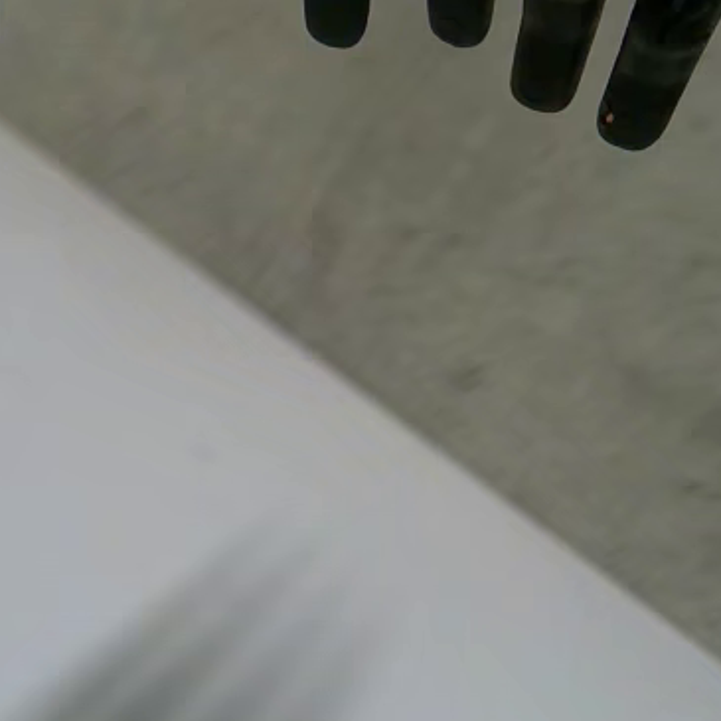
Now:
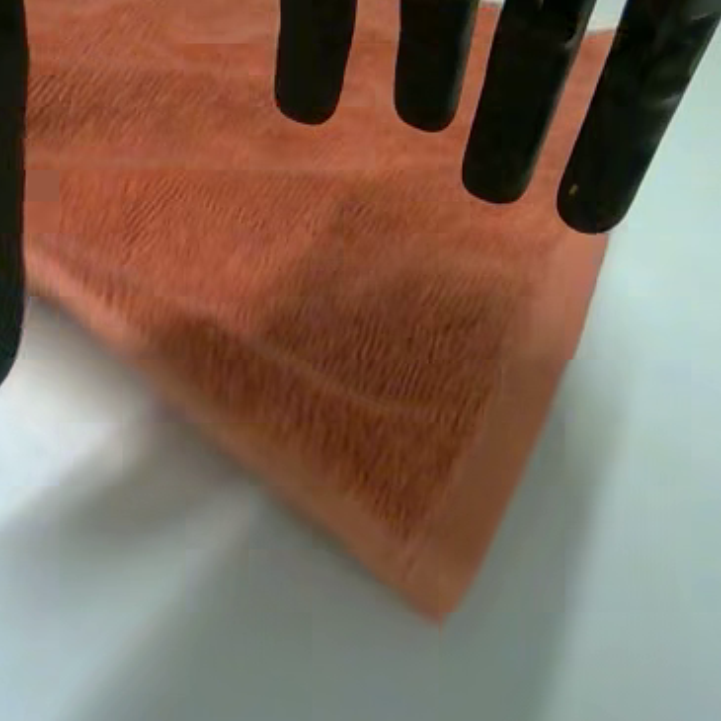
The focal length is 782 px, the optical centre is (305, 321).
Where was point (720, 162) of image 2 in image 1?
[447, 680]
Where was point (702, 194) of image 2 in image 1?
out of view
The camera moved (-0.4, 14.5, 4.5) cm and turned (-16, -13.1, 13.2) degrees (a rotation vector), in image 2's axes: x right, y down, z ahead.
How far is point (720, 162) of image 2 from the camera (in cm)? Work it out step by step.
Same point in image 1: (447, 680)
Lens distortion: small
Corrected for the turn = (447, 680) rotated by (16, 13.1, -13.2) degrees = (679, 397)
Shift in y = 397 - 162 = 235 px
Pixels from centre = 397 - 321 = 76 px
Depth = (focal length × move down - pixels from centre × move ahead) / shift = (782 × 14.5 - 76 × 4.5) / 235 = (11339 - 342) / 235 = 10997 / 235 = 46.8 cm
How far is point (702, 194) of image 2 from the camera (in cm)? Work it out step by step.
Same point in image 1: out of view, so can't triangulate
Depth by eye ≈ 43.4 cm
